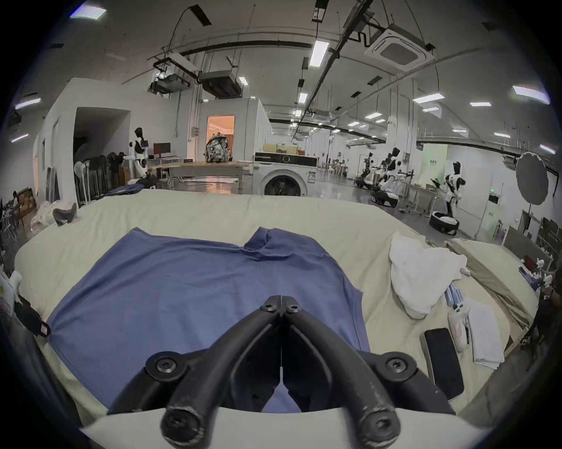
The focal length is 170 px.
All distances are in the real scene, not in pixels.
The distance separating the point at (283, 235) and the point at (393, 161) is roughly 14 feet.
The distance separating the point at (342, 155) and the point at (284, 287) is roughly 26 feet.
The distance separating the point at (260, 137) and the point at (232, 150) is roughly 5 feet.
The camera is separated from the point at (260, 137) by 22 feet.
